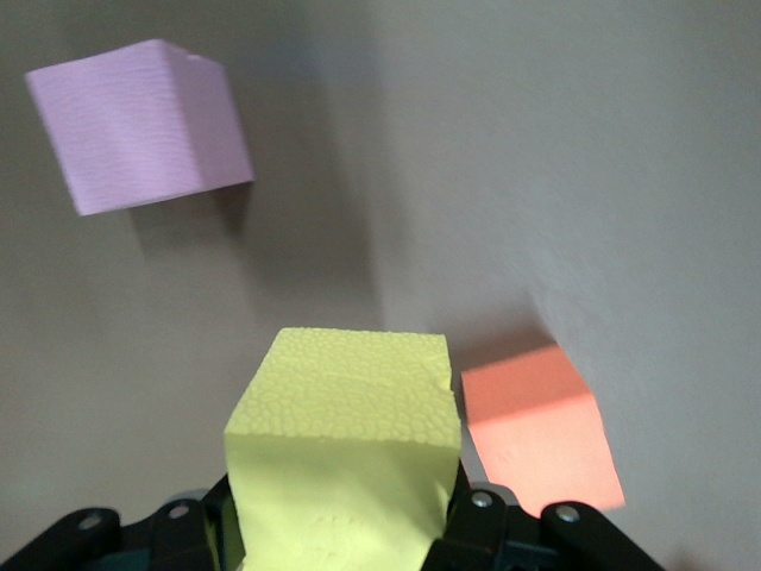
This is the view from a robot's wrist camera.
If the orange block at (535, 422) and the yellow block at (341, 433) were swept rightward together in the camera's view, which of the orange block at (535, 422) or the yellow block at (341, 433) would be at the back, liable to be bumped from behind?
the yellow block

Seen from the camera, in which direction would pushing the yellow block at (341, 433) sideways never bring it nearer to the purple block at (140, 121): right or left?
right

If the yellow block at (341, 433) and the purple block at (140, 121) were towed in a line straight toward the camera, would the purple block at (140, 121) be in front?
no

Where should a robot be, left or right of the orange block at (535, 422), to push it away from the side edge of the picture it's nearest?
right

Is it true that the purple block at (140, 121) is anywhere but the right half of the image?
yes

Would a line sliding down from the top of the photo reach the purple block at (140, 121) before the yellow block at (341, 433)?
yes

